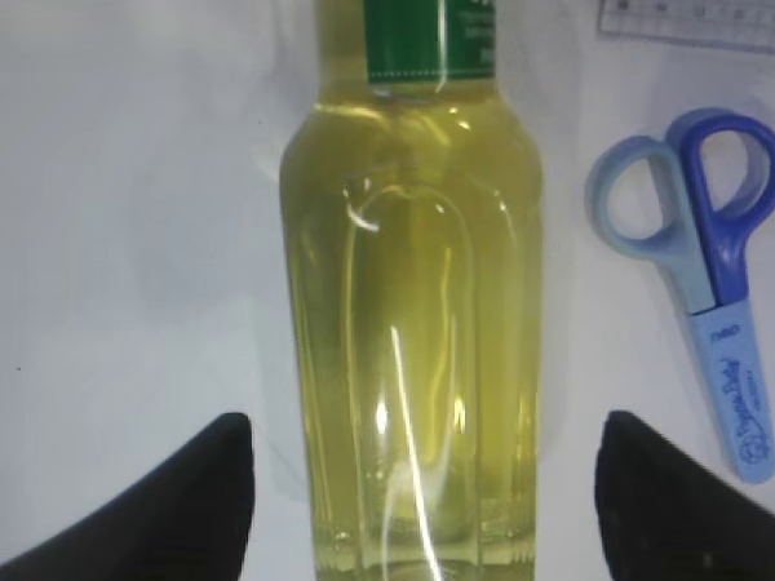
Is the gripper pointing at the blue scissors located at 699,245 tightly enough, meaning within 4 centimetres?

no

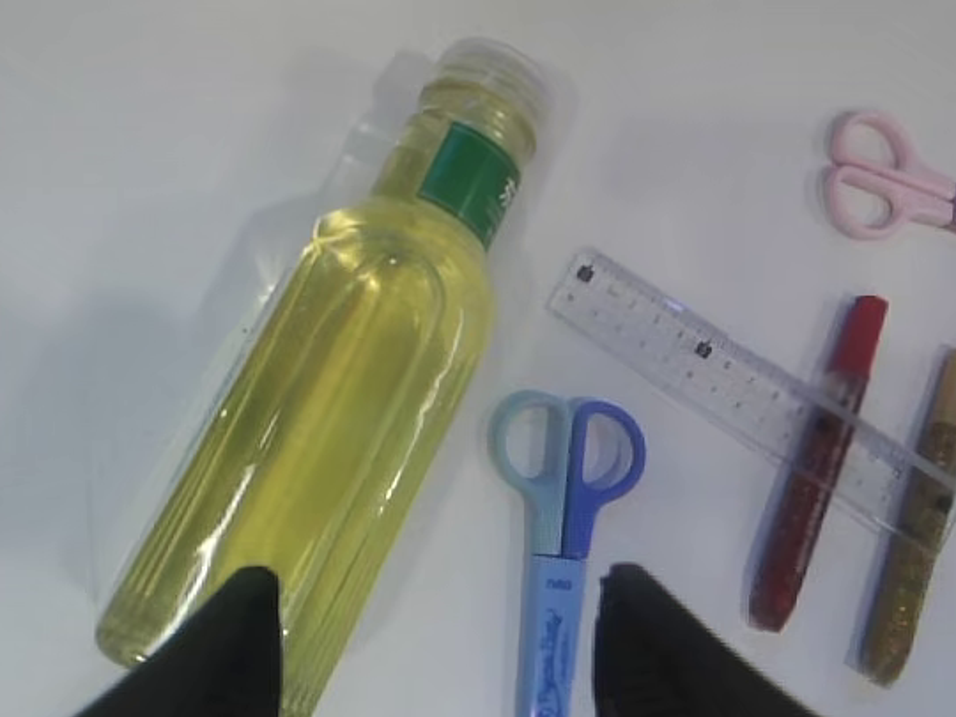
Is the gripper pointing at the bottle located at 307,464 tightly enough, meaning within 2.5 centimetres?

no

